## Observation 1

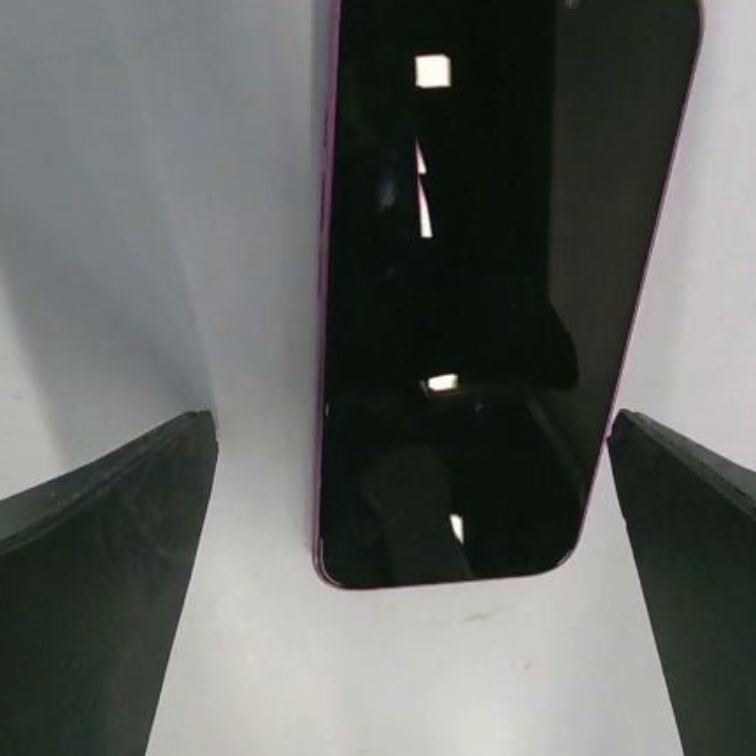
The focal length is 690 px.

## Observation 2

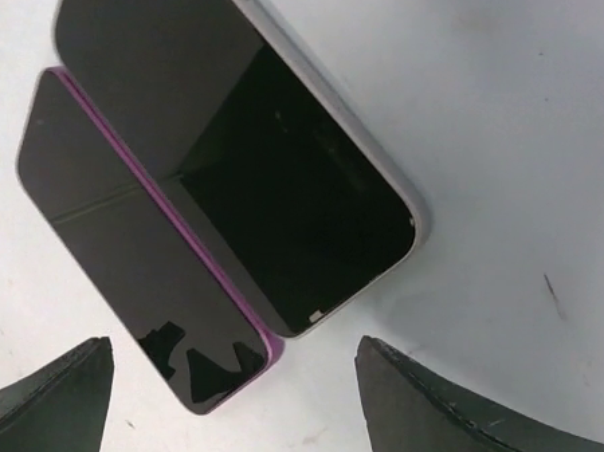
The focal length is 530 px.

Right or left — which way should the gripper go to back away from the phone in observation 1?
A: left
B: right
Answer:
A
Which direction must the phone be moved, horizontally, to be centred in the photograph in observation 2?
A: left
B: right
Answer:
B
